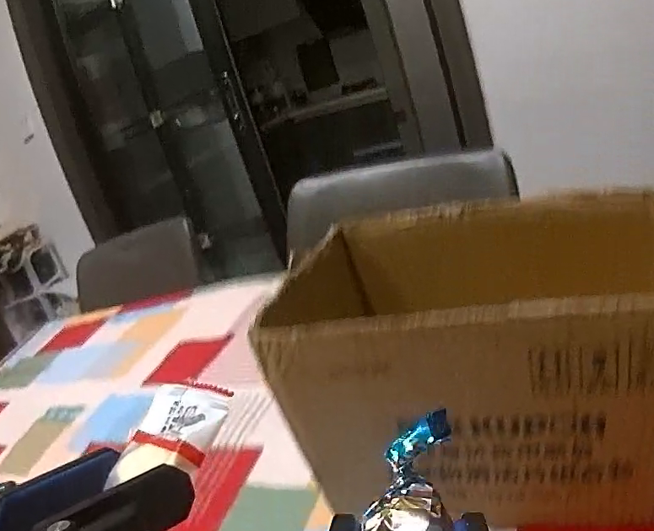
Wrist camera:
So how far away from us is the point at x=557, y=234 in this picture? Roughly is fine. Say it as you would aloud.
Thirty-two centimetres
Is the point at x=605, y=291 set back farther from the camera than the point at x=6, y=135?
Nope
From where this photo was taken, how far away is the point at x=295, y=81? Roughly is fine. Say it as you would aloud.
Three hundred ninety-four centimetres
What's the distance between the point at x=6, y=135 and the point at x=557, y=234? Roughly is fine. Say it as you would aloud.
Two hundred thirty-four centimetres
